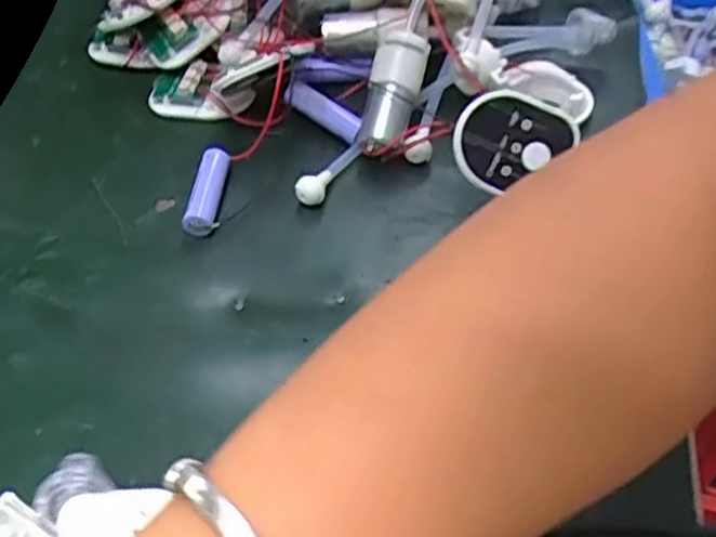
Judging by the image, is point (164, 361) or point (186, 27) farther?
point (186, 27)

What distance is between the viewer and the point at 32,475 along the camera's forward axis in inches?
11.28

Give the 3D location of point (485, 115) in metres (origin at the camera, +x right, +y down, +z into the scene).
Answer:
(0.061, -0.073, 0.359)

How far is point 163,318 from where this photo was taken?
32.2cm

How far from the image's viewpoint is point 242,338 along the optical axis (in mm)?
315

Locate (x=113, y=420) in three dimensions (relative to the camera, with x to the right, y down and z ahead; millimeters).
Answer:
(-98, 61, 299)

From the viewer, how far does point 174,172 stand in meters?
0.394

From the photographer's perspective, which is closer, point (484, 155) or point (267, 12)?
point (484, 155)

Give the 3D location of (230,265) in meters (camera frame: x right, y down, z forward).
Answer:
(-0.059, -0.001, 0.348)

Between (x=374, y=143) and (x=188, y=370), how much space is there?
148 mm

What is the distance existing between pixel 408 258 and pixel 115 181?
0.525 ft

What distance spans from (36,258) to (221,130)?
122 mm

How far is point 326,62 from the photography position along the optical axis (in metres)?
0.426

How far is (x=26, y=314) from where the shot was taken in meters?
0.325

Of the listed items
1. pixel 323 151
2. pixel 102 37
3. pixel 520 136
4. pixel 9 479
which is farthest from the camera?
pixel 102 37

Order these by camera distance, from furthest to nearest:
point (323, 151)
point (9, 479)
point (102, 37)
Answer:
point (102, 37) → point (323, 151) → point (9, 479)

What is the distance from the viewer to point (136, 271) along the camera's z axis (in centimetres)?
34.4

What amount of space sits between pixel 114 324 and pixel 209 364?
0.047 m

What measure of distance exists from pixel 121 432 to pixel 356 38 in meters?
0.245

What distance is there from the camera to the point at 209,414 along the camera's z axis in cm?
29.5

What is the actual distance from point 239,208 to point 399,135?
0.289ft

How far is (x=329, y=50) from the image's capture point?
422 millimetres

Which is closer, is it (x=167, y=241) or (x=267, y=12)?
(x=167, y=241)
